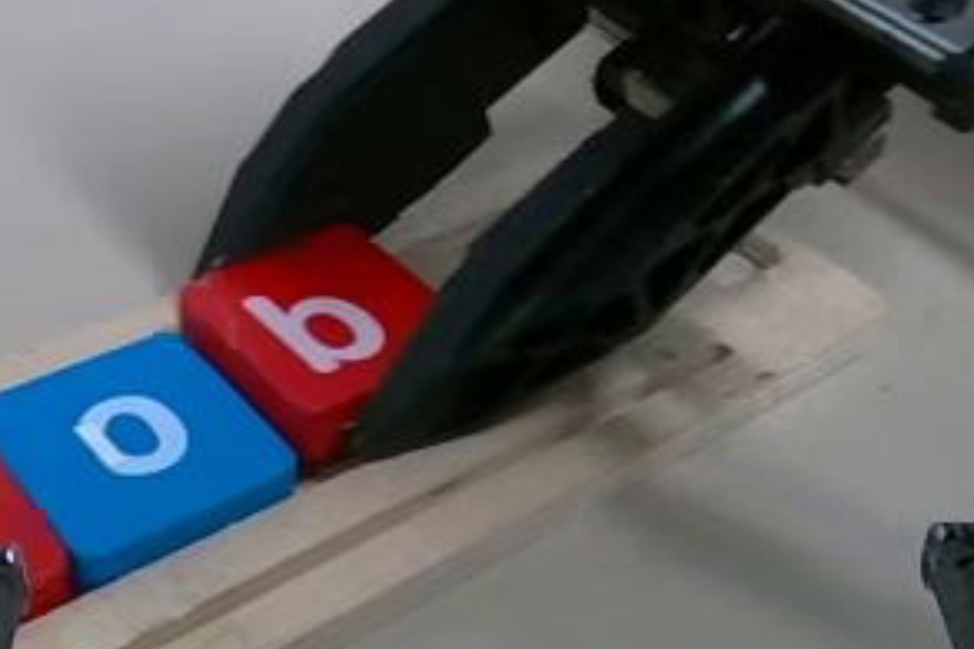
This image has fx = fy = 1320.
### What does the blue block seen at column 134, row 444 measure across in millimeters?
Roughly 30 mm.

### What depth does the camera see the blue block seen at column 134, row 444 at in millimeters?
Roughly 168 mm.

